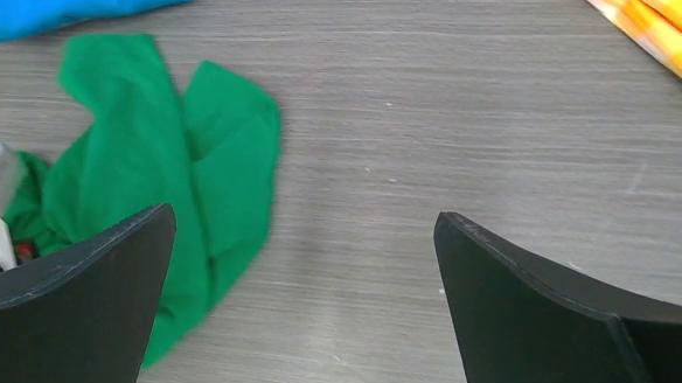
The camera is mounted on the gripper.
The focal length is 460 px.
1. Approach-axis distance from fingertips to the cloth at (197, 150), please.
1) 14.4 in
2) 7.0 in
2
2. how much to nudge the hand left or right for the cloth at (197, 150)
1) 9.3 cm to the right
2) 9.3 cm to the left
2
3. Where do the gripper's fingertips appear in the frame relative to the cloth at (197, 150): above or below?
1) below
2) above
1
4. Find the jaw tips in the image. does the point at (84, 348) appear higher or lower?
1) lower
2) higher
1
